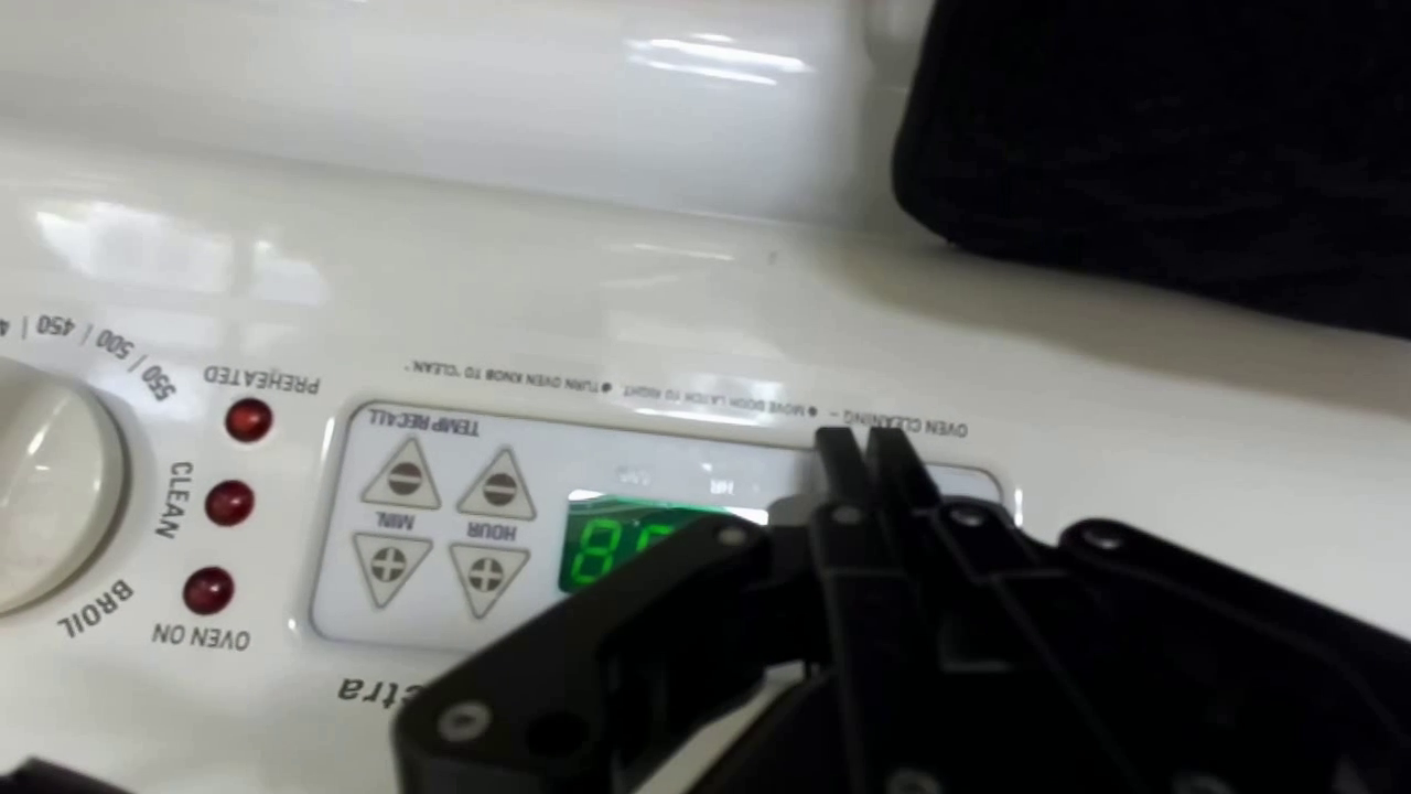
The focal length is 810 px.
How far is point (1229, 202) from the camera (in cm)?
14.1
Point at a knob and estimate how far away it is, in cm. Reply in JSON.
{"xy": [50, 485], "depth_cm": 15.6}
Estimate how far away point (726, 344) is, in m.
0.182
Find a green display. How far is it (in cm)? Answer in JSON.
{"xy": [628, 525], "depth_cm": 17.4}
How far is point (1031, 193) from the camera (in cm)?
15.4
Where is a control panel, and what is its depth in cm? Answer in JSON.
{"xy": [435, 618], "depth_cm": 16.7}
